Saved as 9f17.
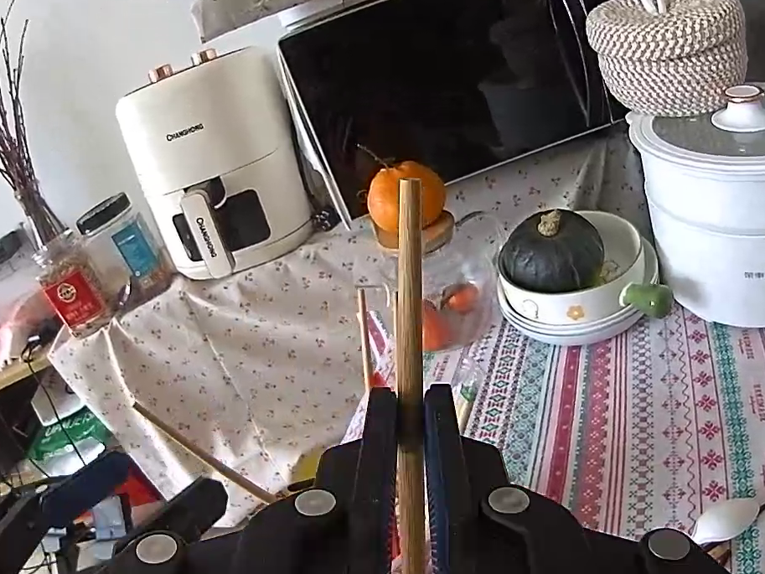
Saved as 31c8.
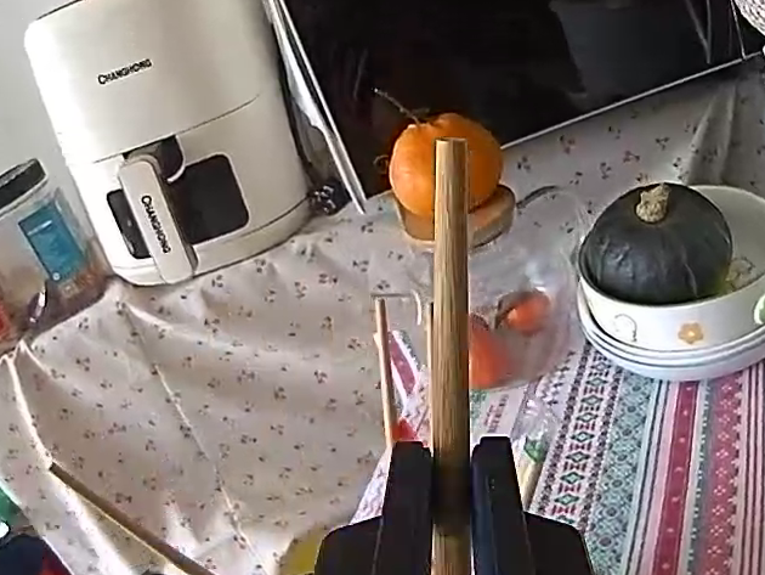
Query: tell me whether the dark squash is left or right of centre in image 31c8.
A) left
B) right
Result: B) right
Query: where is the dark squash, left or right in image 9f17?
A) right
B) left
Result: A) right
